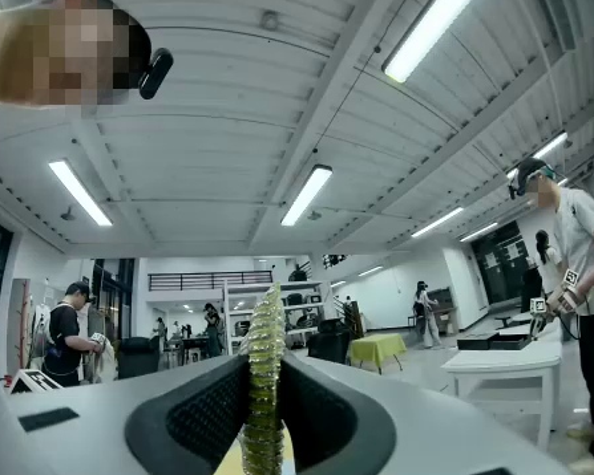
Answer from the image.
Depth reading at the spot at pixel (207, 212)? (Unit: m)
Approximately 2.95 m.
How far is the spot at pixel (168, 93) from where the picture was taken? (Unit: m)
Looks like 1.27 m.
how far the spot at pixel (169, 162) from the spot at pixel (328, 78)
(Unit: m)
Around 1.79 m.
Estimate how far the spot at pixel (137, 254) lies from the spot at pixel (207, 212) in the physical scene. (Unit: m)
About 1.86 m apart.
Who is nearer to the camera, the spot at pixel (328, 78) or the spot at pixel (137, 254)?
Pretty sure it's the spot at pixel (328, 78).
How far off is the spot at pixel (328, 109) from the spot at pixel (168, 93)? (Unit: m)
Around 1.42 m, point to point.
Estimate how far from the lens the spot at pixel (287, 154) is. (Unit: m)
Around 2.14 m.
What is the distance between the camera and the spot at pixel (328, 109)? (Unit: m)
Somewhere near 1.75 m.
